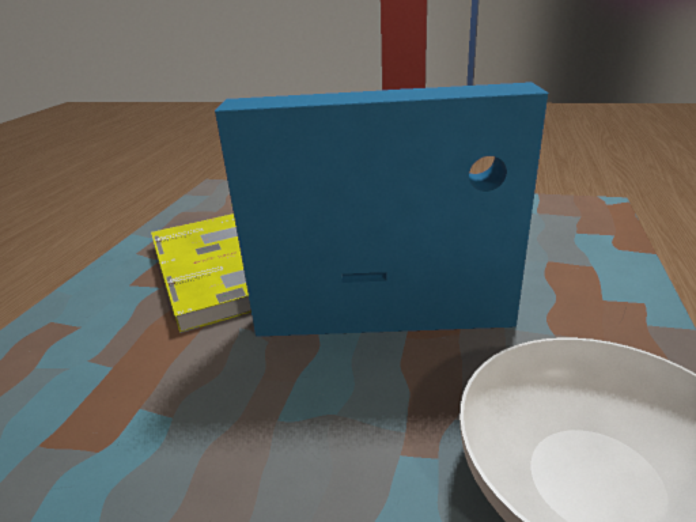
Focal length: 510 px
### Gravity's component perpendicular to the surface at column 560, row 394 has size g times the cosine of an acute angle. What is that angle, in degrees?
28

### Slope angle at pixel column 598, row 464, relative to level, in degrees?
0

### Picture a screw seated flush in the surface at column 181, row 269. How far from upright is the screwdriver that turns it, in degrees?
0

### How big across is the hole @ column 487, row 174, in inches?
0.9

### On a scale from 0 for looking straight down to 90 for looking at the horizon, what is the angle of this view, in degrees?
60

